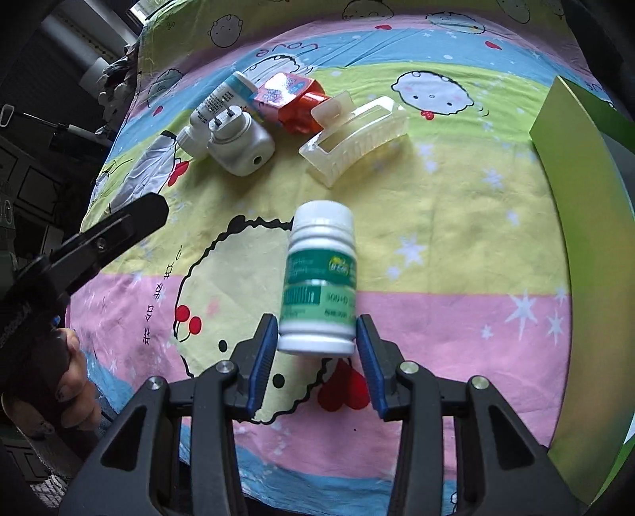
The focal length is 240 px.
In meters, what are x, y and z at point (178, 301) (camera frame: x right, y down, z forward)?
(-0.118, 0.035, 0.179)

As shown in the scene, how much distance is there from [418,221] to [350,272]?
0.220 feet

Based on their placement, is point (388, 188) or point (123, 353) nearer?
point (388, 188)

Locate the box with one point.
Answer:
(576, 206)

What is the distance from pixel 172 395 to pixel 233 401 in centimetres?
2.4

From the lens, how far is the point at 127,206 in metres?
0.082

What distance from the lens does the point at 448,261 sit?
134 mm

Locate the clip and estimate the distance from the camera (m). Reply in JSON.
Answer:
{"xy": [355, 138], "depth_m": 0.153}

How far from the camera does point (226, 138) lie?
0.166m

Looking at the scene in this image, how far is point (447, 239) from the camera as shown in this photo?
138 millimetres

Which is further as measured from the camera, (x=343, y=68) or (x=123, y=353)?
(x=343, y=68)

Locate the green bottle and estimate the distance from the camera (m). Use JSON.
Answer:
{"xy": [319, 277], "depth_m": 0.108}

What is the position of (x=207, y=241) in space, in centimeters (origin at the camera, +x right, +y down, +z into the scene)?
(-9.6, -1.5, 19.4)

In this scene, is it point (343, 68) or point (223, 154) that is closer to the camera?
point (223, 154)

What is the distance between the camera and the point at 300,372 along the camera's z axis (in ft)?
0.456

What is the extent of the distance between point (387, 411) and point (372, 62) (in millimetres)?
307

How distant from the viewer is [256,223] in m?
0.184

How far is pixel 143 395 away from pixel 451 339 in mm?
149

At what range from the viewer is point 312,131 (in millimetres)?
176

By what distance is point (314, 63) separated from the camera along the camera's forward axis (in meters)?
0.228
